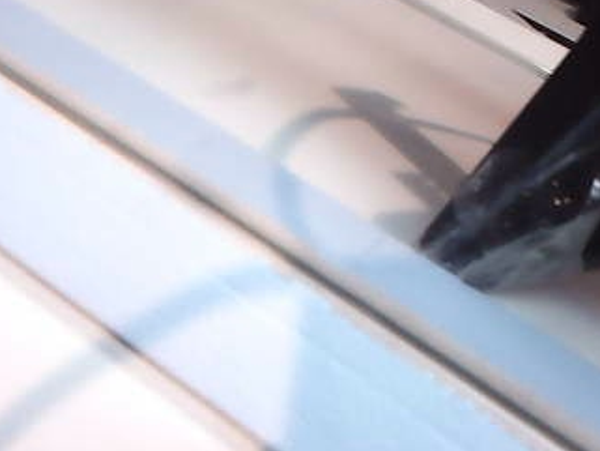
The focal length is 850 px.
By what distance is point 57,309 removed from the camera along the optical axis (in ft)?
0.385

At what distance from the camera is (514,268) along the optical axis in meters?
0.113

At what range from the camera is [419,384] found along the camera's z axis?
4.09 inches

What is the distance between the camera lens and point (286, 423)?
0.352 feet

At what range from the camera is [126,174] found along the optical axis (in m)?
0.113

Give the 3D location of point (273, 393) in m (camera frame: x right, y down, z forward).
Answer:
(-0.003, 0.021, 0.108)

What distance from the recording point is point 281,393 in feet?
0.353

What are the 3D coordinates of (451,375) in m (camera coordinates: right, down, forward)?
(0.018, 0.018, 0.105)

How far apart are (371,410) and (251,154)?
40mm

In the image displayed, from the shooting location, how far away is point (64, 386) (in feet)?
0.374

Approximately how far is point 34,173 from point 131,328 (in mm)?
25

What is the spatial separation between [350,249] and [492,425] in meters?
0.028

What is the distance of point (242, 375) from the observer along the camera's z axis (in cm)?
10.9

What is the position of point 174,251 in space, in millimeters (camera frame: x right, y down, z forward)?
(-16, 3, 112)

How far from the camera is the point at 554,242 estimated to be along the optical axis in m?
0.110

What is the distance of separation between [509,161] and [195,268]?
0.141 feet

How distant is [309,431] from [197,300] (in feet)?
0.071

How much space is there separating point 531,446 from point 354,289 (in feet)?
0.093
